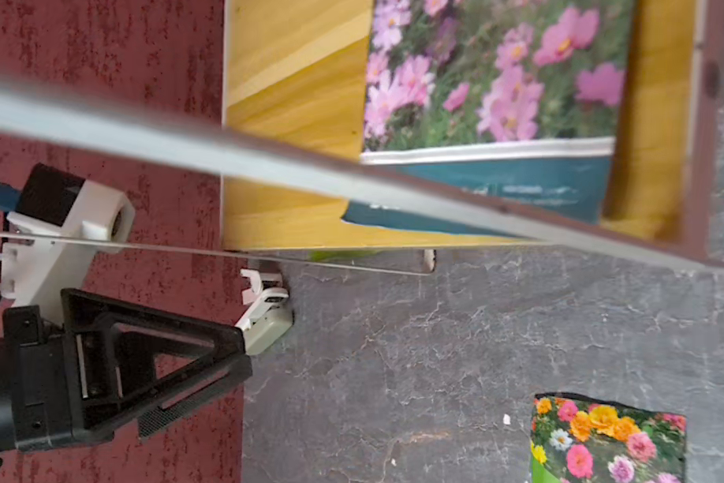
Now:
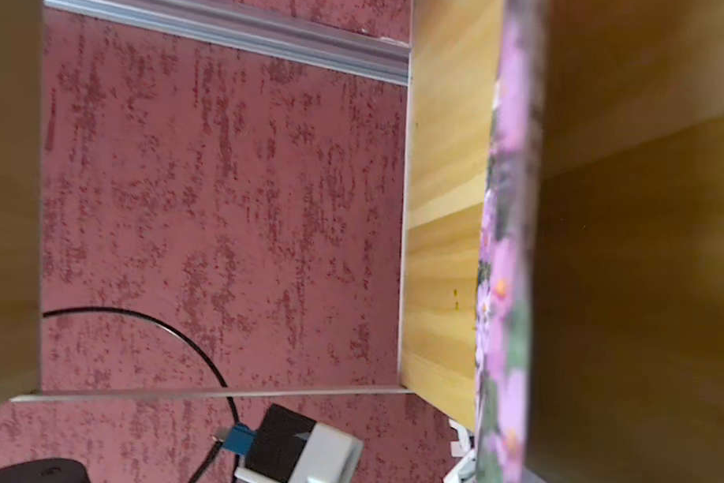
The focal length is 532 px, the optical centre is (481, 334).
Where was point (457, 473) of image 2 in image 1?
[248, 317]
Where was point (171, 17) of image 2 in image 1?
out of view
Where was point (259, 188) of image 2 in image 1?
out of view
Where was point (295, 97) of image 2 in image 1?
out of view
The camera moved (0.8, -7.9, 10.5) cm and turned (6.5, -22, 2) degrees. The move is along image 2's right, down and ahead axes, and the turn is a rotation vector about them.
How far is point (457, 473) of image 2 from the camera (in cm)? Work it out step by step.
Same point in image 1: (248, 317)
Lens distortion: small, but non-square pixels can throw off triangulation
Depth by eye ~ 57.2 cm
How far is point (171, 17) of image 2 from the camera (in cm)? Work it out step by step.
Same point in image 1: out of view, so can't triangulate
Depth by eye ~ 58.7 cm
